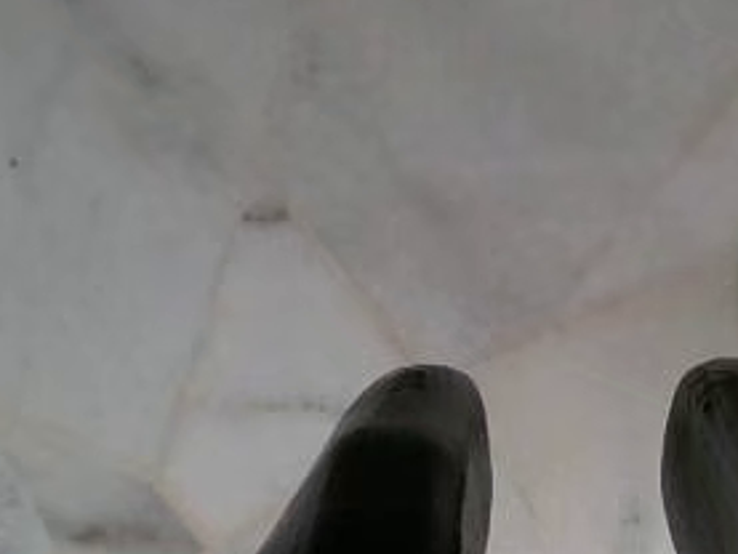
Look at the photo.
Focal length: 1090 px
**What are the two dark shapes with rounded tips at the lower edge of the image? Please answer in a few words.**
The gripper's fingers

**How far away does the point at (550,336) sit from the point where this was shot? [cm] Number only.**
67.0

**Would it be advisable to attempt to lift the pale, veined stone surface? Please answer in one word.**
No

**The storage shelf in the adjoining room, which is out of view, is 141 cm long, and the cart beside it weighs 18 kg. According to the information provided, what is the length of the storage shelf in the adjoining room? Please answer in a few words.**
141 cm

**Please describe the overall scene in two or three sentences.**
The view is filled by a pale, marble-like stone surface with faint veins, seams and a few darker marks. Two dark gripper fingers with rounded tips extend into the view from the lower edge, one near the centre and one at the right. No loose objects are clearly visible on the surface.

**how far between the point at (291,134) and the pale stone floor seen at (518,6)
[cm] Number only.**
17.0

